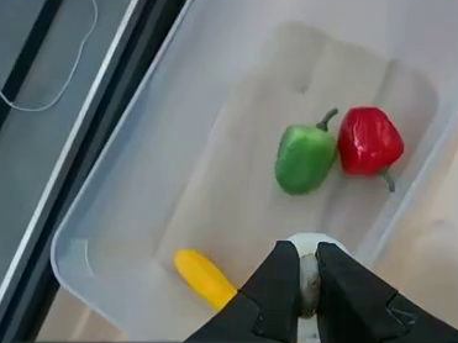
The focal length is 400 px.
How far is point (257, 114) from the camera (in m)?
0.23
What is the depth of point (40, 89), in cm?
131.8
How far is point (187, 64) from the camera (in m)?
0.24
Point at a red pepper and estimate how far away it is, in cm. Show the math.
Pixel: (368, 140)
Edges: (370, 106), (370, 175)
Size in the image = 175 - 106 = 69 px
Real size ≈ 3.4 cm
Depth = focal length * real size / size in the image = 400 * 3.4 / 69 = 19.7 cm
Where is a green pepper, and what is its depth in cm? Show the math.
Pixel: (303, 164)
Edges: (304, 194), (306, 125)
Size in the image = sqrt((306 - 304)^2 + (194 - 125)^2) = 69 px
Real size ≈ 3.5 cm
Depth = focal length * real size / size in the image = 400 * 3.5 / 69 = 20.3 cm
